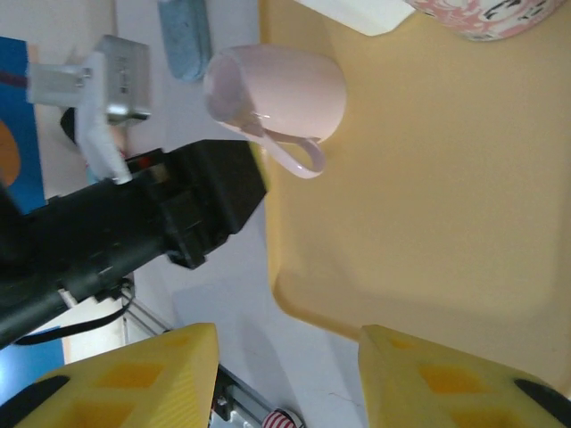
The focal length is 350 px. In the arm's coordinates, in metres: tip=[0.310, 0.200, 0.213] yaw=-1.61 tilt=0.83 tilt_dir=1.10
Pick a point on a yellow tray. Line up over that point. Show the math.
Yellow tray: pixel (429, 234)
Spot straight below the gripper: (495, 233)
Error right in the image: about -0.045 m
Error up in the image: about -0.008 m
Image right, in the arm's axes = (cos(yaw), sin(yaw)) = (cos(-1.61), sin(-1.61)) = (-0.039, -0.999)
Image up, in the arm's axes = (-sin(yaw), cos(yaw)) = (0.999, -0.039)
Move = error right * image right + error up * image up = -0.045 * (-0.039, -0.999) + (-0.008) * (0.999, -0.039) = (-0.006, 0.045) m
New position = tip + move = (0.310, 0.200) + (-0.006, 0.045) = (0.304, 0.245) m
Distance to move = sqrt((-0.006)^2 + 0.045^2) = 0.045 m
Lined up before the move (within 0.02 m)? 0.045 >= 0.02, so no
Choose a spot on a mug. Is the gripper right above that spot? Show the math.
Mug: pixel (274, 94)
Spot straight below the gripper: (495, 233)
Error right in the image: about -0.136 m
Error up in the image: about 0.096 m
Image right, in the arm's axes = (cos(yaw), sin(yaw)) = (cos(-1.61), sin(-1.61)) = (-0.039, -0.999)
Image up, in the arm's axes = (-sin(yaw), cos(yaw)) = (0.999, -0.039)
Move = error right * image right + error up * image up = -0.136 * (-0.039, -0.999) + 0.096 * (0.999, -0.039) = (0.101, 0.132) m
New position = tip + move = (0.310, 0.200) + (0.101, 0.132) = (0.411, 0.332) m
Distance to move = sqrt(0.101^2 + 0.132^2) = 0.166 m
Lined up (within 0.02 m)? 0.166 >= 0.02, so no
